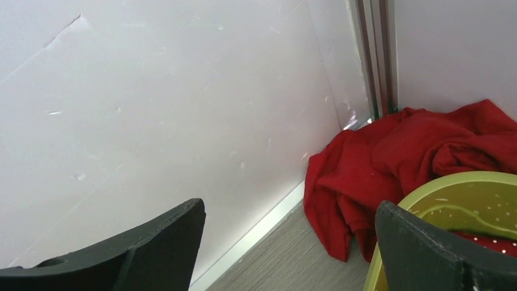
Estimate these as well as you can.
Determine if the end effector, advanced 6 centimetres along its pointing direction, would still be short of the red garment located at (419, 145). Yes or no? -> Yes.
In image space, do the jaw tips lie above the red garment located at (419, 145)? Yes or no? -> No.
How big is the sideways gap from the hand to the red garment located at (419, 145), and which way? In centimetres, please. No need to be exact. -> Right 13 centimetres.
